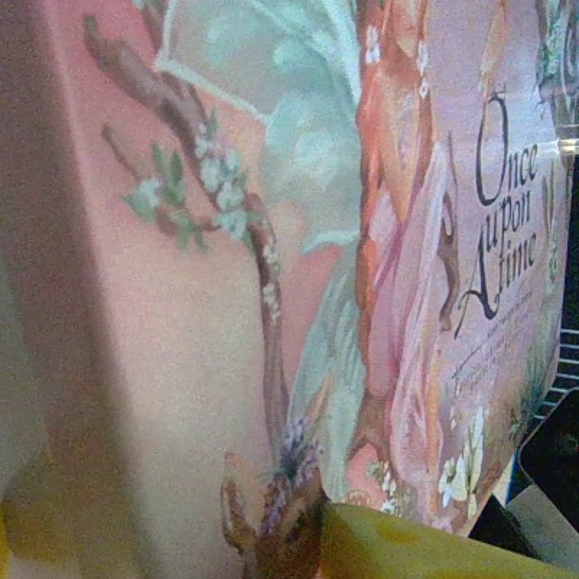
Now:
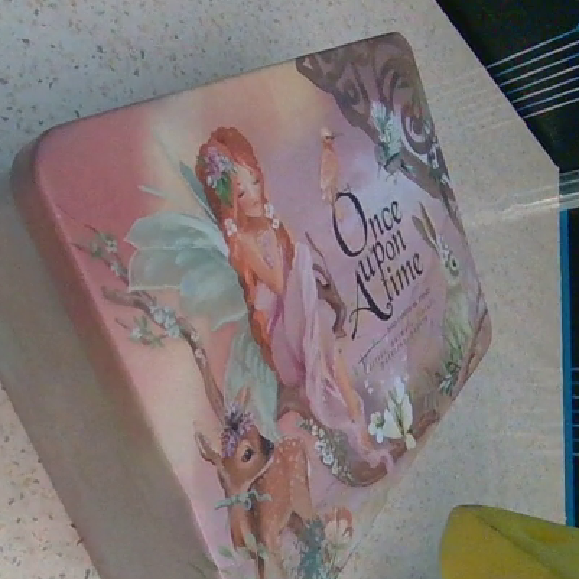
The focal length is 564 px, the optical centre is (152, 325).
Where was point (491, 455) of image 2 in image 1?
hidden
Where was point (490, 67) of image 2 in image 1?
out of view
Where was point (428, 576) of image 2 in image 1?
hidden
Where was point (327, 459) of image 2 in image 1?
hidden
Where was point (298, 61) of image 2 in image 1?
out of view
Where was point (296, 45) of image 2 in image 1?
out of view
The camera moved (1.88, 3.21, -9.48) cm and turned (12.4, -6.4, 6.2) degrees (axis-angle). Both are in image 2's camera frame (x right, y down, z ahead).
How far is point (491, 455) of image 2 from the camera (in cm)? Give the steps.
In image 1: hidden, so can't triangulate
Estimated depth ≈ 52.0 cm
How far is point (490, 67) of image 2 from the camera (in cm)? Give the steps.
In image 1: out of view, so can't triangulate
Estimated depth ≈ 61.7 cm
